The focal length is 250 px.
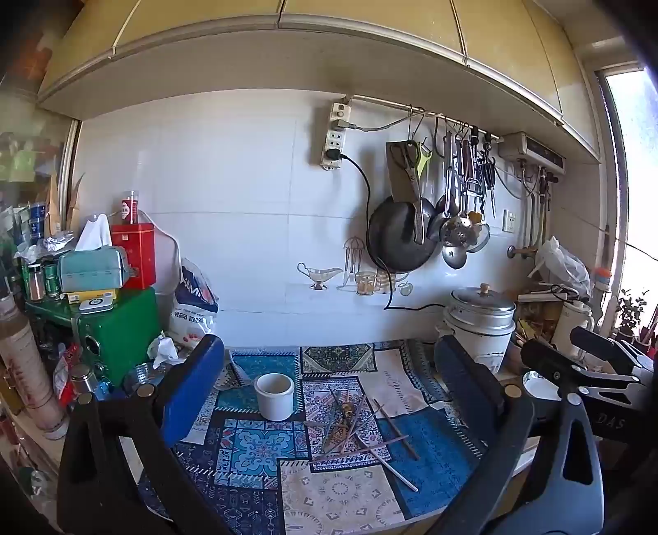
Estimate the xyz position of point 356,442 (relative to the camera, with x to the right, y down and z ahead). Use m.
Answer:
(0.061, 0.399, 0.468)

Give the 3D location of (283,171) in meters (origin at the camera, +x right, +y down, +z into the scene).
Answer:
(-0.132, -0.266, 0.675)

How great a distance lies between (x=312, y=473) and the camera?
37.3 cm

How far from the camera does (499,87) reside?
1.316 feet

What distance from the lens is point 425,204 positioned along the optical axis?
26.54 inches

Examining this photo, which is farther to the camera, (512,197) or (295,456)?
(512,197)

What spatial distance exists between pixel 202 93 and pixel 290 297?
28.00 inches

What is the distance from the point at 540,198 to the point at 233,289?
47.33 inches

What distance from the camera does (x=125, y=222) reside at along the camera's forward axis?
0.561 m

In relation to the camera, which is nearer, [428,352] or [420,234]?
[420,234]

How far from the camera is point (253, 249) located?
2.320 ft

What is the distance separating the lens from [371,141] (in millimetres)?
690

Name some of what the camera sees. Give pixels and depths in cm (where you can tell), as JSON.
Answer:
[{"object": "white ceramic cup", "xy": [274, 396], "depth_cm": 49.3}, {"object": "patterned cloth", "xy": [329, 502]}, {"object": "green box", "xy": [123, 329], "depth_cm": 45.6}, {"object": "chopsticks", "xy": [362, 424], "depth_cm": 50.6}]

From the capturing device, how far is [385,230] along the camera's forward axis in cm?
67.5

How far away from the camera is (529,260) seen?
88.2cm

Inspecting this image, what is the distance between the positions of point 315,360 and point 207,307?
378 mm

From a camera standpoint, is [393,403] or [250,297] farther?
[250,297]

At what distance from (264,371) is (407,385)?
1.454 feet
